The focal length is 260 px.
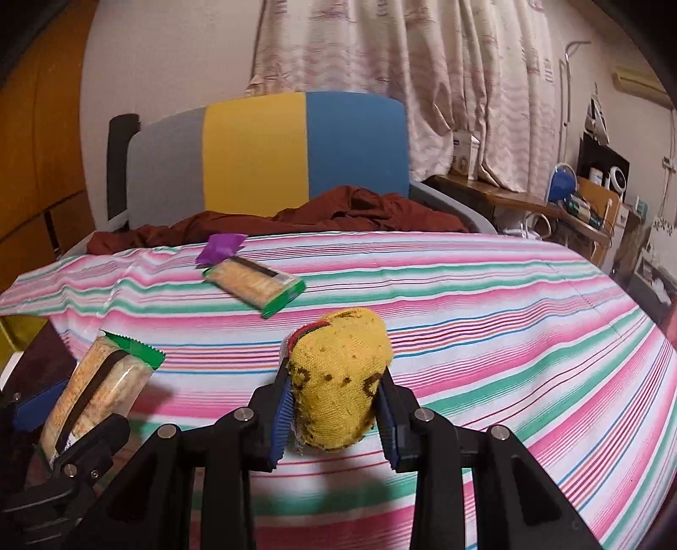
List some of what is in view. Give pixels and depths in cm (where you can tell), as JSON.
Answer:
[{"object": "rust-red cloth", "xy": [338, 212], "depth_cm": 52.6}, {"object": "cluttered desk", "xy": [571, 207]}, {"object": "striped tablecloth", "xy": [507, 322], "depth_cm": 22.7}, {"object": "yellow knitted pouch", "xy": [338, 381], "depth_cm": 9.7}]

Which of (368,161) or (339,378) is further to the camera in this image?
(368,161)

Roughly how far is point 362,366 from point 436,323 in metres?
0.155

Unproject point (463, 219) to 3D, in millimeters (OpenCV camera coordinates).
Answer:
(342, -197, 593)

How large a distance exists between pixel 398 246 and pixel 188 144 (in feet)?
2.853

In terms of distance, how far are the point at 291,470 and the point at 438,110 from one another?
1.262 metres

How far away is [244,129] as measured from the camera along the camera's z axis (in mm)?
740

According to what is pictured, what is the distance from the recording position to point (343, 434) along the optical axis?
9.8 centimetres

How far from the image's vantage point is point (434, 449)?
0.061 meters

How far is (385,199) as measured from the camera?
597 millimetres

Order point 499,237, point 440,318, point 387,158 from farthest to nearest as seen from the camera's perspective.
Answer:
1. point 387,158
2. point 499,237
3. point 440,318

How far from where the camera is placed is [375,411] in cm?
10.0

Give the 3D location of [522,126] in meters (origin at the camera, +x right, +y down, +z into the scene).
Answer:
(0.973, -0.863, 0.841)

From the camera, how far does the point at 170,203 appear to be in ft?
2.614

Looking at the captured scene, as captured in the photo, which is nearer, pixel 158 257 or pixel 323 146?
pixel 158 257

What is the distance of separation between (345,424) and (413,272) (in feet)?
0.797

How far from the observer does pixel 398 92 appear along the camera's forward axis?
2.706 ft

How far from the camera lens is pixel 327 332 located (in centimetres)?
11.3
